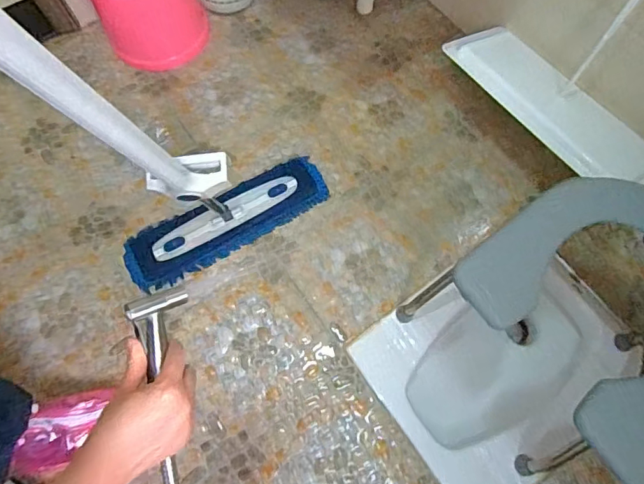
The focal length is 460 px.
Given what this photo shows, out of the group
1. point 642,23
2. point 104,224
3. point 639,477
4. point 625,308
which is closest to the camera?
point 639,477

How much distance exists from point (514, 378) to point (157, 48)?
123.4cm

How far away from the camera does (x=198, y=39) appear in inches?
49.09

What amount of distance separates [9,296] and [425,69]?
46.01 inches

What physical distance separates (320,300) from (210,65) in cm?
72.7

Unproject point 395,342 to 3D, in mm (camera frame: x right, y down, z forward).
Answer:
(163, 219, 1037)

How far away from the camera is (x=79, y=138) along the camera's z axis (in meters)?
1.178

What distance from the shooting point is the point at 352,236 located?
3.652ft

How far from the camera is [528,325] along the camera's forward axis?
46.80 inches

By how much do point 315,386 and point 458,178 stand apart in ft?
1.993

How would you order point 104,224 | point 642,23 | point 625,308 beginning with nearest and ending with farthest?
point 642,23 < point 625,308 < point 104,224

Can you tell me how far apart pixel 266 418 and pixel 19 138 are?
0.898 metres

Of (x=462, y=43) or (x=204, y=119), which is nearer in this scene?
(x=462, y=43)

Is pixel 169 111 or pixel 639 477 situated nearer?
pixel 639 477

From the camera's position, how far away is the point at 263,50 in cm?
127.1

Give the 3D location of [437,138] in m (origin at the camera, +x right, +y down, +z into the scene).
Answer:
(0.311, -0.276, 1.205)

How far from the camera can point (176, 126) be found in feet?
4.083

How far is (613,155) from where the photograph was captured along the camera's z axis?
0.978 metres

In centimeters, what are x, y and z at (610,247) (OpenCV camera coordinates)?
(70.1, 1.2, 109.6)

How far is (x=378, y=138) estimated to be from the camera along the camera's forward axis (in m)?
1.226

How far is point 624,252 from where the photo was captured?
107.9 cm

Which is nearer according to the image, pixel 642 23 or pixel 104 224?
pixel 642 23

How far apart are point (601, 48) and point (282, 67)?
789mm
